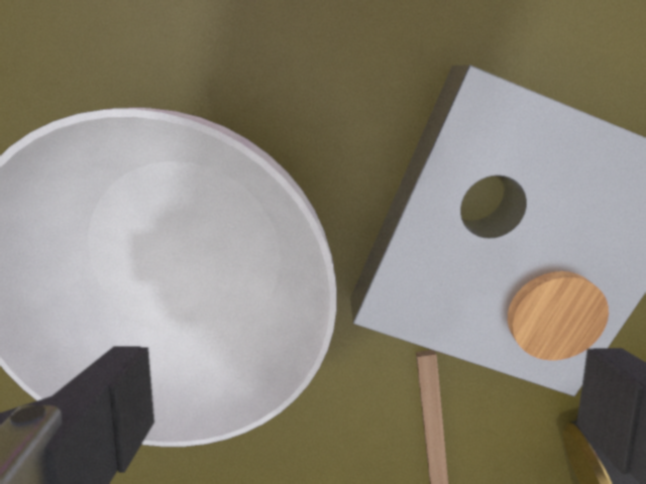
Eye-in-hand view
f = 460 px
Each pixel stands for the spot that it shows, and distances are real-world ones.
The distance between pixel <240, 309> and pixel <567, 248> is 18.1 cm.
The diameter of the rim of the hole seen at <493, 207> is 3.3 cm.
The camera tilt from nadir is 20°.
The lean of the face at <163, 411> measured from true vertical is 12°.
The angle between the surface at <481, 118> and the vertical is 90°.
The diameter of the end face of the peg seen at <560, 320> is 4.9 cm.
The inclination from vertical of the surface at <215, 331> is 88°.
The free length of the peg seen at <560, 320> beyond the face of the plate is 0.8 cm.
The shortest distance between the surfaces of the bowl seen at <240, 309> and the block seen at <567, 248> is 1.9 cm.
